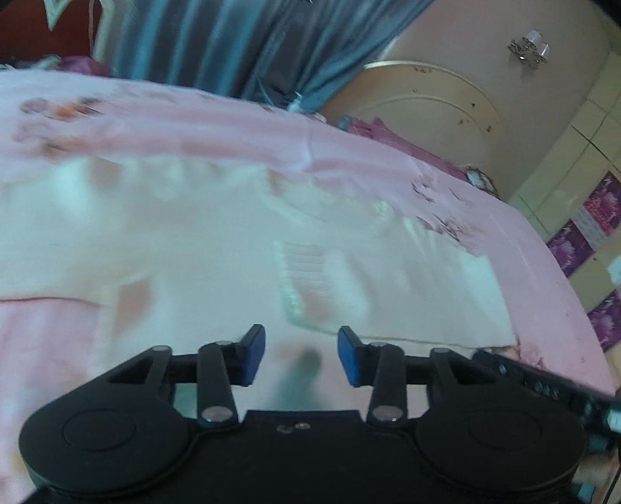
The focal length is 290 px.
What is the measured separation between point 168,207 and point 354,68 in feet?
4.686

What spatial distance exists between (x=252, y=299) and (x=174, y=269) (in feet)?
0.178

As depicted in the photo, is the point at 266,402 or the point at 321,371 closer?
the point at 266,402

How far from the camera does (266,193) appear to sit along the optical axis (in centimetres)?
26.9

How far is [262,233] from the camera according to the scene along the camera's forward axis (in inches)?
8.99

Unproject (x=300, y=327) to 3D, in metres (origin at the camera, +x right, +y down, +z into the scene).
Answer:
(-0.002, 0.042, 0.185)

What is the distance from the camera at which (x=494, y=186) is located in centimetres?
204.4

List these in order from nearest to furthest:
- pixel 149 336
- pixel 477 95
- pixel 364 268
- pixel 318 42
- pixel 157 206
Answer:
1. pixel 149 336
2. pixel 157 206
3. pixel 364 268
4. pixel 318 42
5. pixel 477 95

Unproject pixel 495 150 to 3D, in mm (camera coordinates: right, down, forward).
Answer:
(1484, -870, 1746)

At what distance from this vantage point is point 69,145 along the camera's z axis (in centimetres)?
19.2

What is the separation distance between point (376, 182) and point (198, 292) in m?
0.319

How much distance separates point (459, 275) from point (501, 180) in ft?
7.795

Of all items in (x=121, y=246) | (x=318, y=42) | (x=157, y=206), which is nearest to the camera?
(x=121, y=246)

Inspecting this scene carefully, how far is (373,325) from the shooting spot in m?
0.213

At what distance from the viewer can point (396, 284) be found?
0.257 meters

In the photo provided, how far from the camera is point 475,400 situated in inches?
2.30

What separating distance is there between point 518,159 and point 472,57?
3.588 ft

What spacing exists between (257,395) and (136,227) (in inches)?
5.42

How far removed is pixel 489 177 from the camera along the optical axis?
1.957 metres

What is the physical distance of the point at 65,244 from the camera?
0.144 m

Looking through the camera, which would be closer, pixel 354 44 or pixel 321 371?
pixel 321 371

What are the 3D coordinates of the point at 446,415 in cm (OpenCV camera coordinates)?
(3.4, 3.6, 5.5)
